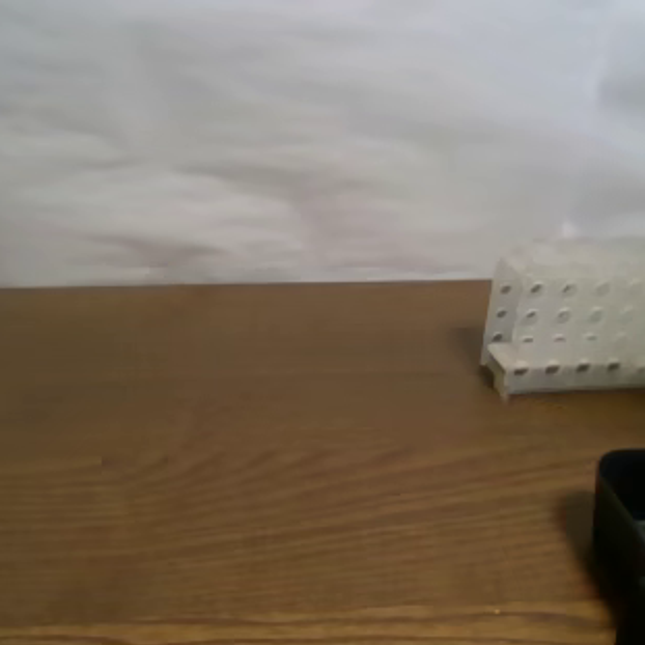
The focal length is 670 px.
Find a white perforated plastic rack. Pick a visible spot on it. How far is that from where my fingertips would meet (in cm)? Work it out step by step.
Where the fingertips would meet: pixel (287, 619), depth ~ 9.6 cm
White perforated plastic rack: pixel (621, 314), depth ~ 44.8 cm
Ahead = object depth - fingertip depth = 44.8 - 9.6 = 35.2 cm
Right of the fingertips ~ 22.4 cm
Down from the fingertips ~ -7.4 cm
Total distance = sqrt(ahead**2 + right**2 + down**2) = sqrt(35.2**2 + 22.4**2 + (-7.4)**2) = 42.4 cm
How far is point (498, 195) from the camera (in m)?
0.600
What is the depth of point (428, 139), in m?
0.572
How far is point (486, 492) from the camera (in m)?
0.381
